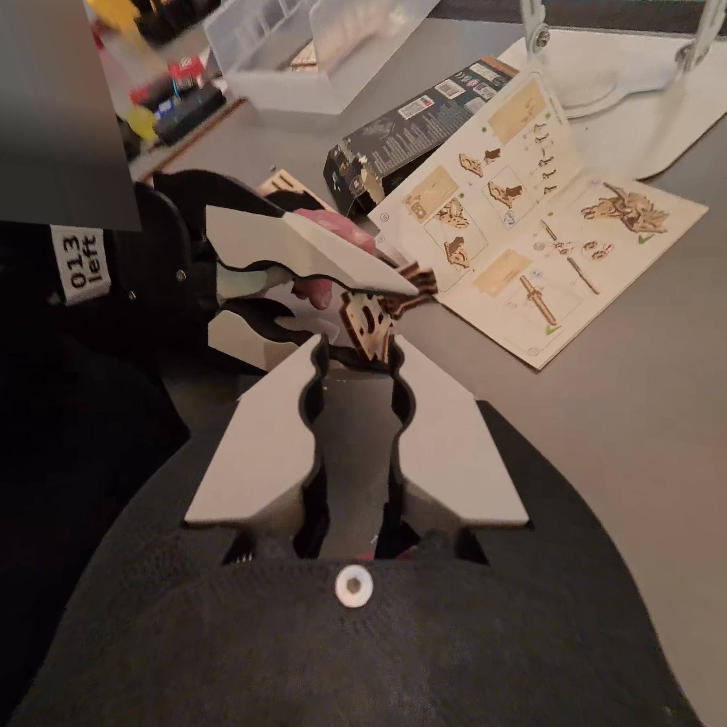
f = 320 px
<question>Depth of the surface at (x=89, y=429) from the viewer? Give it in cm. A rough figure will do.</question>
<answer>Depth: 18 centimeters.</answer>
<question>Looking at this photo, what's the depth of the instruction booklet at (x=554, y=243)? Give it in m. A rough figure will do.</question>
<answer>Around 0.24 meters.</answer>
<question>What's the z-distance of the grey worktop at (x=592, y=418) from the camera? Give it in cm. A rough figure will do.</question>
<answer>The grey worktop at (x=592, y=418) sits about 19 centimeters away.</answer>
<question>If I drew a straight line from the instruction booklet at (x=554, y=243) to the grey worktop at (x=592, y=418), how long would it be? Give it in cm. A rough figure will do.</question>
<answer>Roughly 13 centimeters.</answer>
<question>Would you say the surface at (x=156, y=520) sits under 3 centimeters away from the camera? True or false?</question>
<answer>False</answer>
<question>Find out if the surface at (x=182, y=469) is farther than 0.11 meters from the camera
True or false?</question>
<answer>False</answer>
